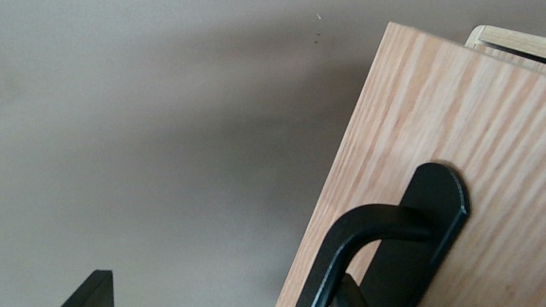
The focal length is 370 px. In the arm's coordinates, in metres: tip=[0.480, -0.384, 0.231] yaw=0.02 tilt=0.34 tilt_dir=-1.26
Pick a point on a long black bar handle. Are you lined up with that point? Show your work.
Long black bar handle: at (337, 251)
Where the gripper would land: (208, 89)
Gap right in the picture: about 0.044 m
Gap up in the picture: about 0.026 m (as if seen from straight overhead; perspective puts the point's pixel below the landing spot)
Picture right, in the arm's axes = (cos(yaw), sin(yaw)) = (cos(0.02), sin(0.02)) = (1.000, 0.020)
Picture up, in the arm's axes = (-sin(yaw), cos(yaw)) = (-0.020, 1.000)
Move = gap right * picture right + gap up * picture up = 0.044 * (1.000, 0.020) + 0.026 * (-0.020, 1.000) = (0.043, 0.027) m
Target = tip + move = (0.480, -0.384) + (0.043, 0.027) = (0.523, -0.357) m
Distance to move = sqrt(0.043^2 + 0.027^2) = 0.051 m
Lined up (within 0.02 m)? 0.051 >= 0.02, so no
